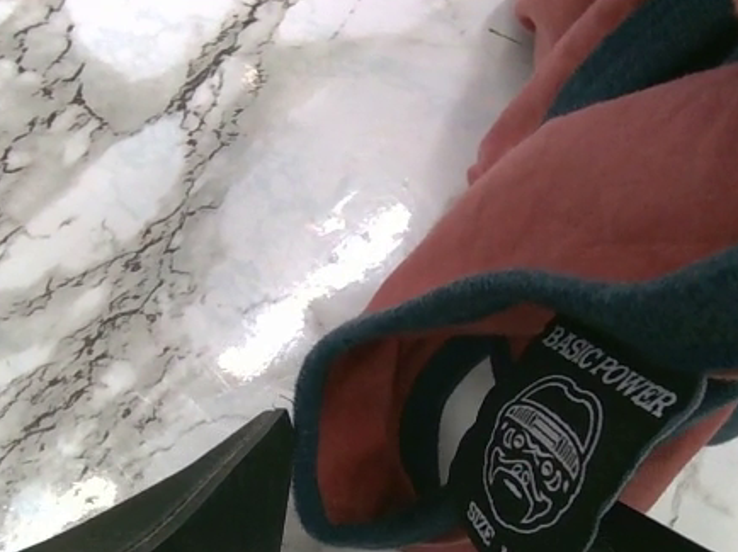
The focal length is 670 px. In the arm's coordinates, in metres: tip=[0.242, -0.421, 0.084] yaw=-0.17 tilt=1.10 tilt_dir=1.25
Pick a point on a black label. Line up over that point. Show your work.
Black label: pixel (568, 423)
Where the gripper would land: (350, 476)
Offset right in the picture: about 0.016 m
Offset up in the picture: about 0.003 m
Picture right, in the arm's axes = (cos(yaw), sin(yaw)) = (cos(-0.17), sin(-0.17)) = (0.986, -0.169)
Picture up, in the arm's axes = (-sin(yaw), cos(yaw)) = (0.169, 0.986)
Move = offset right * picture right + offset up * picture up = 0.016 * (0.986, -0.169) + 0.003 * (0.169, 0.986) = (0.016, 0.000) m
Target = tip + move = (0.242, -0.421) + (0.016, 0.000) = (0.258, -0.421) m
Distance to move = sqrt(0.016^2 + 0.000^2) = 0.016 m
Lined up already (within 0.02 m)? 0.016 < 0.02, so yes
